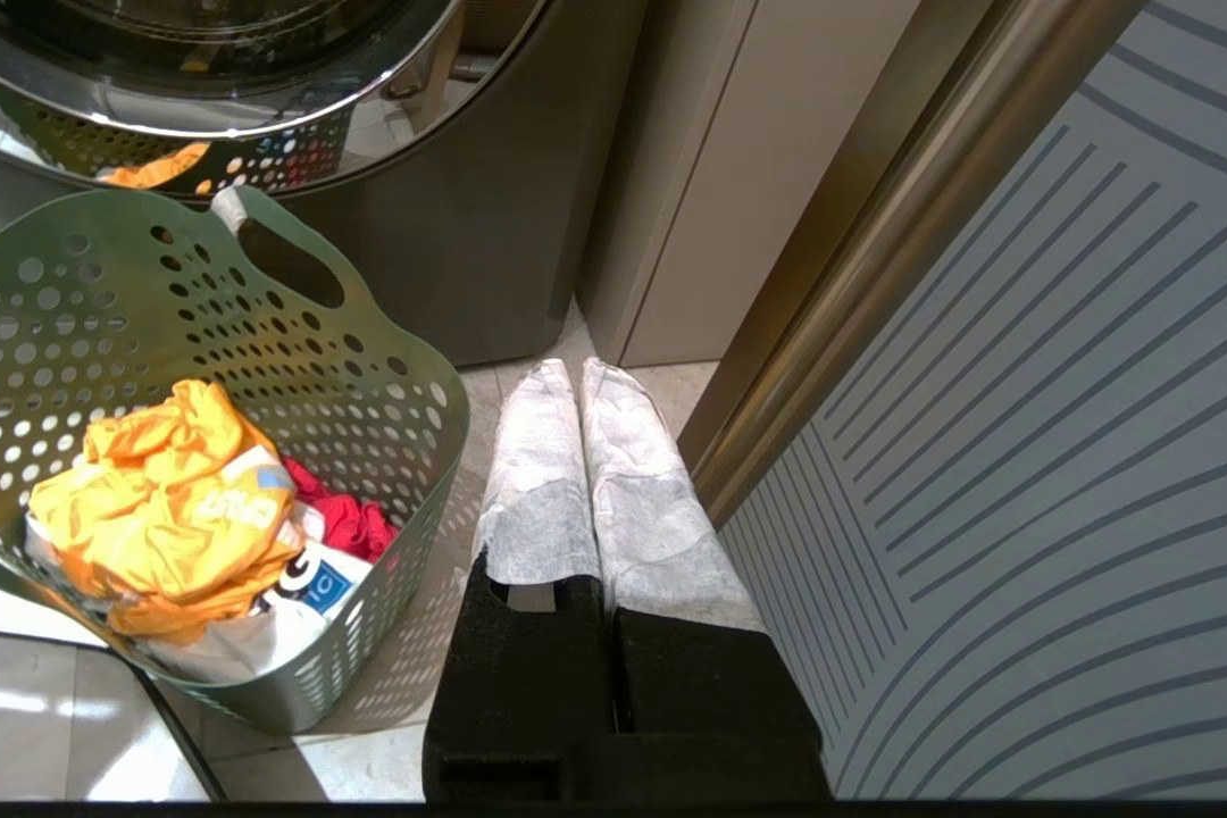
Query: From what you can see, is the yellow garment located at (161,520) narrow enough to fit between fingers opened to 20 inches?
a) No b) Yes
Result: b)
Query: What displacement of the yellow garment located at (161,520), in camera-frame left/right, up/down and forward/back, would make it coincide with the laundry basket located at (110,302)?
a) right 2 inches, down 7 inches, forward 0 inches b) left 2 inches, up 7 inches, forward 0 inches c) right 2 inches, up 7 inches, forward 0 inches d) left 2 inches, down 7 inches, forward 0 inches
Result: b)
